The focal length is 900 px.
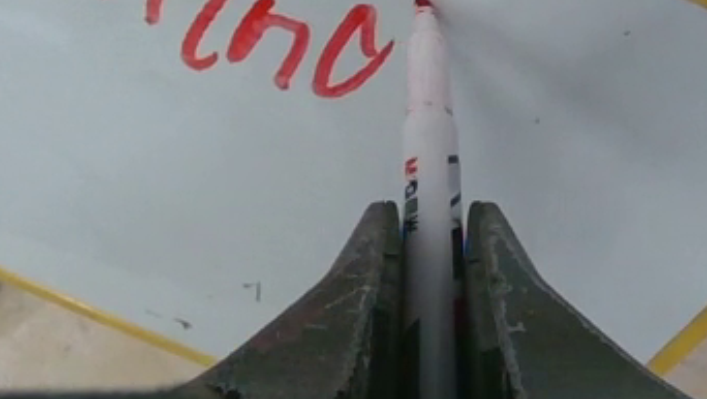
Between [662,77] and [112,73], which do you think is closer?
[662,77]

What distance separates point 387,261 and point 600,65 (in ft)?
0.281

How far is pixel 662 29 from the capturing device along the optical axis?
16.4 cm

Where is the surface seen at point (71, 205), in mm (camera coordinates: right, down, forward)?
(-81, 1, 274)

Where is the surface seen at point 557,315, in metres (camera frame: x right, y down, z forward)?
(0.021, 0.012, 0.094)

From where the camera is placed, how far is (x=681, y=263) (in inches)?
8.19

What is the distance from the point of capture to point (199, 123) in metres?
0.229

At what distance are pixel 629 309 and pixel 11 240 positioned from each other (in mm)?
193

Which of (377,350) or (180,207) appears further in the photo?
(180,207)

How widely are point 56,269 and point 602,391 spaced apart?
256mm

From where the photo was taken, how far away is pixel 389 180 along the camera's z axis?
0.221m

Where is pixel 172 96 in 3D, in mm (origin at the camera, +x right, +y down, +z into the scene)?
(-44, -26, 224)

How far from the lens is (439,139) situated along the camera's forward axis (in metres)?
0.150

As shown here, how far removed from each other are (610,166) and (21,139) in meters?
0.162

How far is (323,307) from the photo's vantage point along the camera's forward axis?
0.097 meters

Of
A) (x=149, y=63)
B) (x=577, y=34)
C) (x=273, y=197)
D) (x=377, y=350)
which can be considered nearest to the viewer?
(x=377, y=350)

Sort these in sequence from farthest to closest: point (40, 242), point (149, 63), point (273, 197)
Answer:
point (40, 242)
point (273, 197)
point (149, 63)

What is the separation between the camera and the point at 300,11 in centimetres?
19.1

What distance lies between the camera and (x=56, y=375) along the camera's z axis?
348 millimetres

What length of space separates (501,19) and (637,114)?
36mm

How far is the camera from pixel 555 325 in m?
0.090

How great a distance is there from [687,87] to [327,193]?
0.318 ft

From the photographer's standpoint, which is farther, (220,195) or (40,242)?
(40,242)
